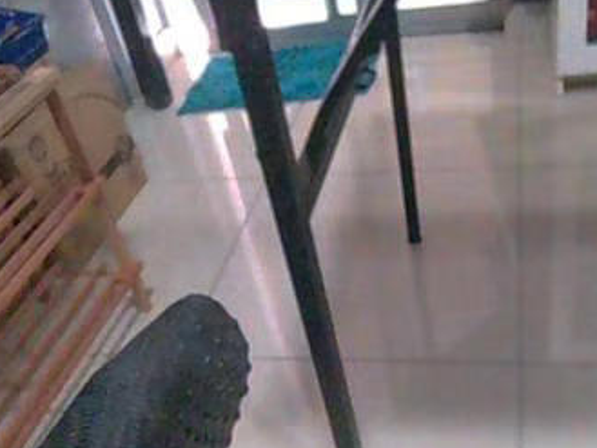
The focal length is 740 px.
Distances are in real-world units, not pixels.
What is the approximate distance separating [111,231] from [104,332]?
0.612 ft

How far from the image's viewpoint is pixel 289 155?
654mm

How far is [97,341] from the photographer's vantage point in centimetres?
127.0

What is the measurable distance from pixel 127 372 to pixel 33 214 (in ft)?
3.71

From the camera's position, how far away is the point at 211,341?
93 millimetres

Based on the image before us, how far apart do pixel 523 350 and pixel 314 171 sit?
1.635ft

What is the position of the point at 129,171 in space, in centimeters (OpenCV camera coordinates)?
(-34.5, -10.6, 159.1)

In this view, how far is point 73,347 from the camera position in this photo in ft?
3.92

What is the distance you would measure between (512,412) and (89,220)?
845 millimetres

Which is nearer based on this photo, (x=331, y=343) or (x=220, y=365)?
(x=220, y=365)

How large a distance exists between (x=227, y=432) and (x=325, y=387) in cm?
68.8

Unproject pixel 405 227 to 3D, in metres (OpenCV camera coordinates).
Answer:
(0.197, 0.007, 1.345)

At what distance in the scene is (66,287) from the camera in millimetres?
1361

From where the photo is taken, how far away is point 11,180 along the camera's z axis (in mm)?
1246

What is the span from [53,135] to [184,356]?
4.498 feet

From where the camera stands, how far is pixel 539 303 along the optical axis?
112.2cm

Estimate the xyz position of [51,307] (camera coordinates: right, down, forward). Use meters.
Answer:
(-0.424, 0.147, 1.321)

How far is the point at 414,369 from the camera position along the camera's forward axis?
107.6 cm

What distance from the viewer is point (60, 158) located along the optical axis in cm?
137.8
